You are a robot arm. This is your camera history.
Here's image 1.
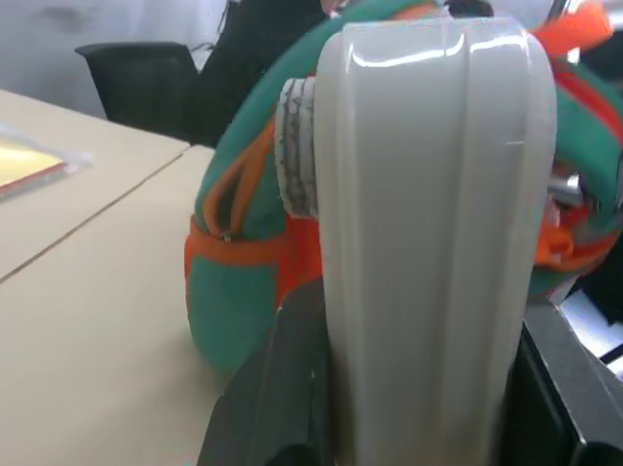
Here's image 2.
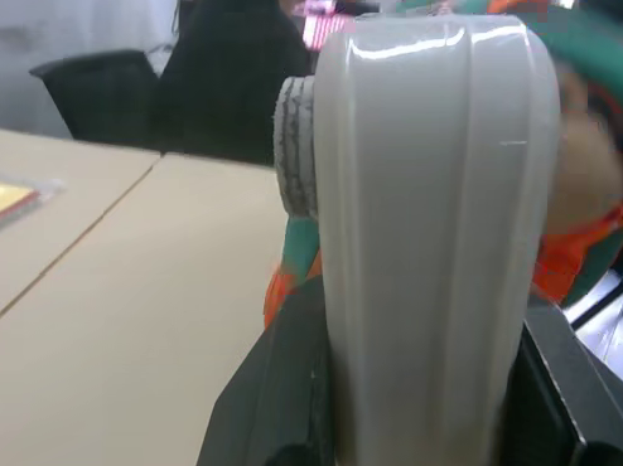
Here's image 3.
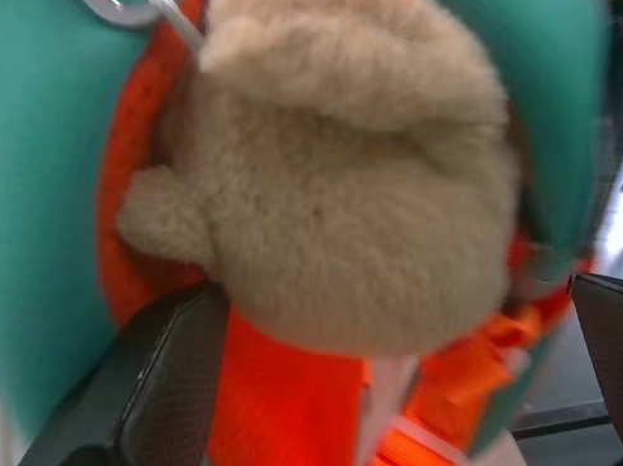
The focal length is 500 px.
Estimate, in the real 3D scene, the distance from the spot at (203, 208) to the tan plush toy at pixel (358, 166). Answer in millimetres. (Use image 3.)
The spot at (203, 208) and the tan plush toy at pixel (358, 166) sit about 26 millimeters from each other.
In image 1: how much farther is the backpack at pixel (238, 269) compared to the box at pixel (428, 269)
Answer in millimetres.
Measured from the camera, the backpack at pixel (238, 269) sits behind the box at pixel (428, 269) by 156 millimeters.
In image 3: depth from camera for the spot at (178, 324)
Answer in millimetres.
The distance from the camera to the spot at (178, 324) comes out to 73 millimeters.
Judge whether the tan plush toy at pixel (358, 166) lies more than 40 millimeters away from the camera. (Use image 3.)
yes
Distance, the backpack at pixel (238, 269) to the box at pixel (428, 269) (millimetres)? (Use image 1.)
The 3D distance between the backpack at pixel (238, 269) and the box at pixel (428, 269) comes to 163 millimeters.
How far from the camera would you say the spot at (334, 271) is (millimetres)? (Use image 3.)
The spot at (334, 271) lies at roughly 81 millimeters from the camera.
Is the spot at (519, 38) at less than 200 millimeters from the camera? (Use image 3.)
yes
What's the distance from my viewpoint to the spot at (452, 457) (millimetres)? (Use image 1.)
The image puts the spot at (452, 457) at a depth of 67 millimeters.
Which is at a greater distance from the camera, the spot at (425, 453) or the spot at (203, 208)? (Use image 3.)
Comparing the spot at (203, 208) and the spot at (425, 453), the more distant object is the spot at (425, 453).
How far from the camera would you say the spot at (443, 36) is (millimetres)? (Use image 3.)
The spot at (443, 36) has a depth from the camera of 69 millimeters.
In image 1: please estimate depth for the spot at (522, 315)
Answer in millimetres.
Along the camera's viewing axis, the spot at (522, 315) is 60 millimeters out.
